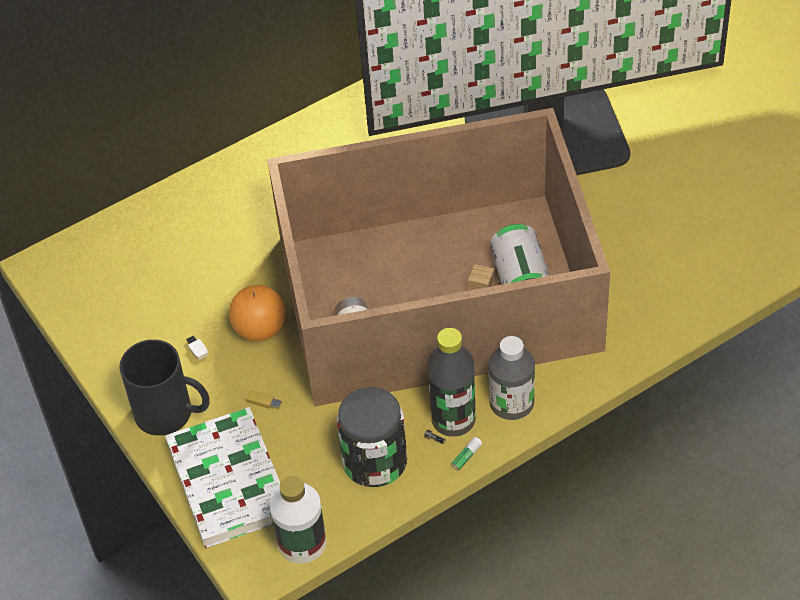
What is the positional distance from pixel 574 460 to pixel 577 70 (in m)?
0.982

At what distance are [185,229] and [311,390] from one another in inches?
14.81

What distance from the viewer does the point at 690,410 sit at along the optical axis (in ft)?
11.073

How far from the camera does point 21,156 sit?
246.3cm

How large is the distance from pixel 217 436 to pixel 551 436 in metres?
0.437

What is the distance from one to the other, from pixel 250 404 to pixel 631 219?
2.008ft

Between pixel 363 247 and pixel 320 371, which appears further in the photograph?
pixel 363 247

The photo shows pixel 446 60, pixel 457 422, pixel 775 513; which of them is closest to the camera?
pixel 457 422

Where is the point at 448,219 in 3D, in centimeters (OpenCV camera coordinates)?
(7.0, -11.6, 257.7)

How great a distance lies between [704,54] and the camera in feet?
8.527

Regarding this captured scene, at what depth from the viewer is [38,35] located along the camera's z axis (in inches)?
92.03

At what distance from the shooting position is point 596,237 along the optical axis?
2.325 m

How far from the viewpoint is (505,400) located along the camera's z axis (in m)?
2.327

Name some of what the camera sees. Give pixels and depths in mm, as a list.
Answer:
- jar [372,437]: 2218 mm
- USB stick [197,347]: 2450 mm

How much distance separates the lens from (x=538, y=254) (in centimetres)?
245.4

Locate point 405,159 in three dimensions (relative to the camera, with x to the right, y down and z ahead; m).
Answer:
(0.008, -0.194, 2.477)

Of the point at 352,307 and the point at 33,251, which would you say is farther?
the point at 33,251

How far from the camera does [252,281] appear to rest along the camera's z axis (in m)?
2.529
